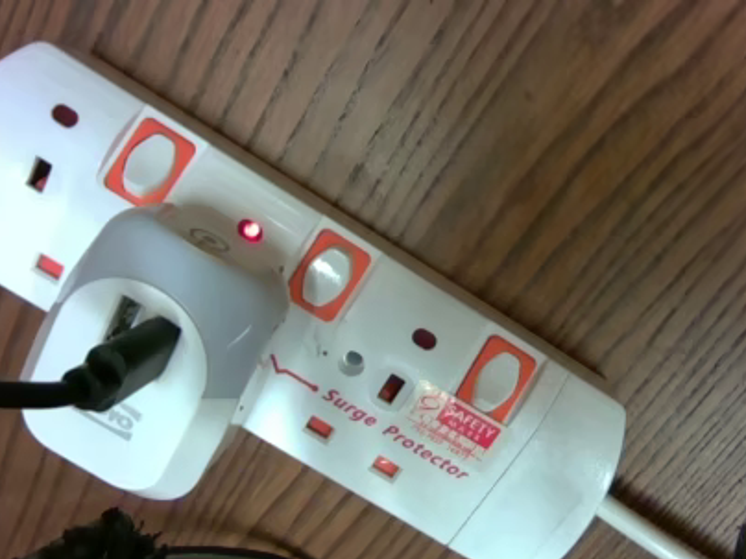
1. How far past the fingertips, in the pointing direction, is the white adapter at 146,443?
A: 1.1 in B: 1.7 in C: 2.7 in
B: 1.7 in
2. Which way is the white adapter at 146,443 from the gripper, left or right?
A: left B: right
A: left
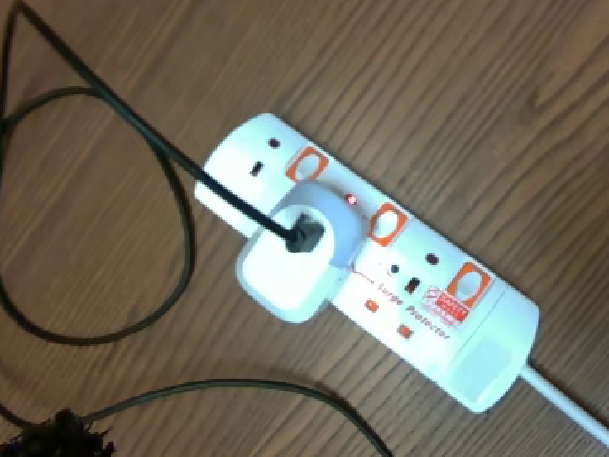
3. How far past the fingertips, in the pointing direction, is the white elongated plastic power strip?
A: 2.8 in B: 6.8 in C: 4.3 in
B: 6.8 in
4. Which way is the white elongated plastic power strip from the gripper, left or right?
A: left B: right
B: right
